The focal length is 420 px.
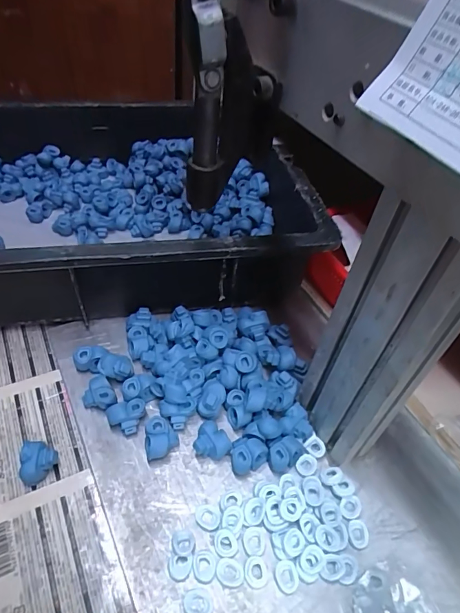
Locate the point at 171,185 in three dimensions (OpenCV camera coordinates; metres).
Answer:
(-0.073, -0.151, 0.514)

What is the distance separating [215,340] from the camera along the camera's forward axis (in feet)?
1.139

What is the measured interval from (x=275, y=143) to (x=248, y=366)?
0.267 meters

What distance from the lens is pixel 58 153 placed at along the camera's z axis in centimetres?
53.1

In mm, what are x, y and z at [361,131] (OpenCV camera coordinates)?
(61, -81, 190)

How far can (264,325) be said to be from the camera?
37.3 centimetres

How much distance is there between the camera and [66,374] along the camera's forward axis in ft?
1.158

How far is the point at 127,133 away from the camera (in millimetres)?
538

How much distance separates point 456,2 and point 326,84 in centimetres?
6.5

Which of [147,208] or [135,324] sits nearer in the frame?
[135,324]

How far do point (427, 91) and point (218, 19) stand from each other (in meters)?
0.113

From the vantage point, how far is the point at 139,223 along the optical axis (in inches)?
18.77

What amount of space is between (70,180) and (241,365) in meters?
0.349

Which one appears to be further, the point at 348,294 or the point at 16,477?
the point at 16,477

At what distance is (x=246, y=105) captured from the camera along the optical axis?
0.792 feet

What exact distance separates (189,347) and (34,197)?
304mm

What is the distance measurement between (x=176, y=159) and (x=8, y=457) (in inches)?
15.30

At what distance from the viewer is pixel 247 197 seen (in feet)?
1.599

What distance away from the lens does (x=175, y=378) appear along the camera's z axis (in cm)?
31.8

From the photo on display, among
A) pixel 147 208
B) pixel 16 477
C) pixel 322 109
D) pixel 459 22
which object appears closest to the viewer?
pixel 459 22

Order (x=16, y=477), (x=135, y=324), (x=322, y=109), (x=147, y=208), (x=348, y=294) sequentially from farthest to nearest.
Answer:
1. (x=147, y=208)
2. (x=135, y=324)
3. (x=16, y=477)
4. (x=348, y=294)
5. (x=322, y=109)

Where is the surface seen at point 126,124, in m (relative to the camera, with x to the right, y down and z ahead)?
(-0.134, -0.236, 0.533)

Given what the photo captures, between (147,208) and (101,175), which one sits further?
(101,175)
